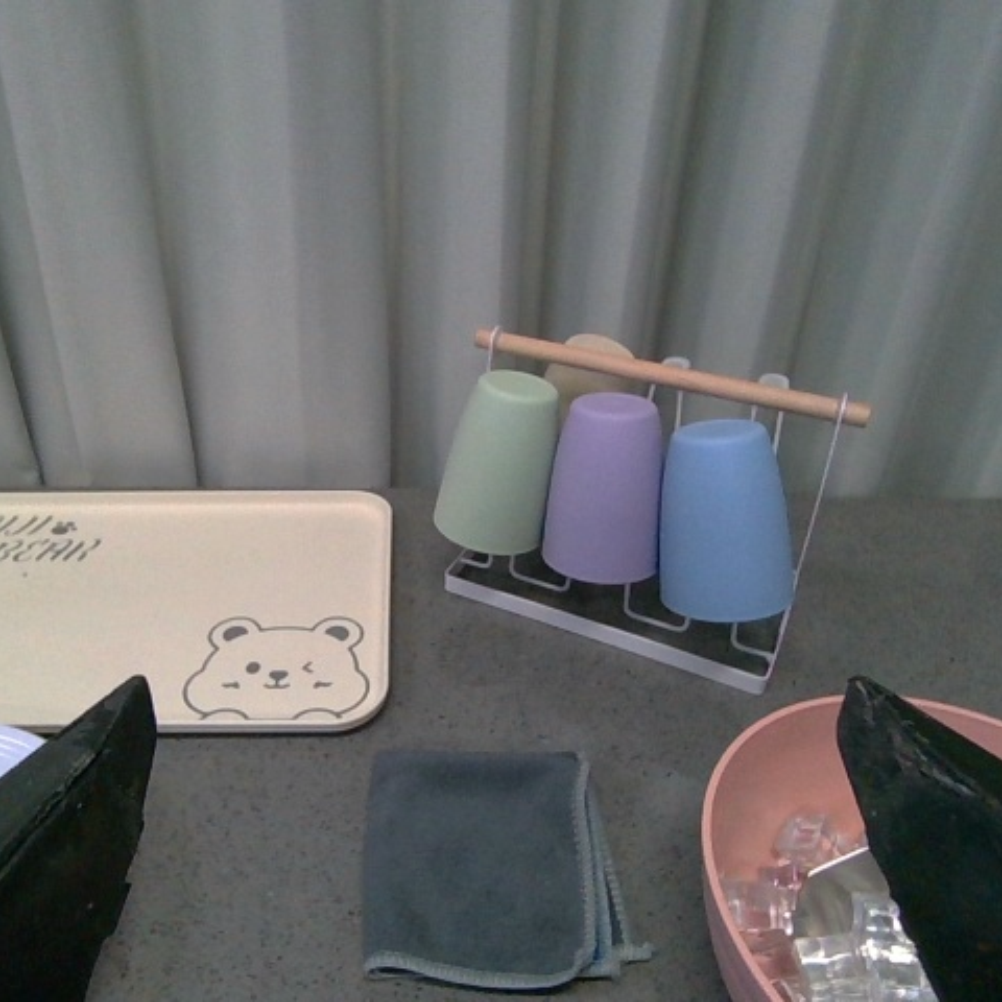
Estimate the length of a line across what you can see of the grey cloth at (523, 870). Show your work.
Actual size: about 12.1 cm
Opposite edges: (363, 867), (614, 873)
Size in pixels = sqrt((614 - 363)^2 + (873 - 867)^2) = 251 px
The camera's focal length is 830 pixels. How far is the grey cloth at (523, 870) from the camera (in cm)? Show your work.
Depth = focal length * actual size / size in pixels = 830 * 12.1 / 251 = 40.0 cm
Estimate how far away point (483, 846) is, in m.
0.41
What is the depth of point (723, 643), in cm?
54.3
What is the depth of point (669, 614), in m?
0.57
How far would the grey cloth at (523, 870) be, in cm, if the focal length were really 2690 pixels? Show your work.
Depth = focal length * actual size / size in pixels = 2690 * 12.1 / 251 = 129.7 cm
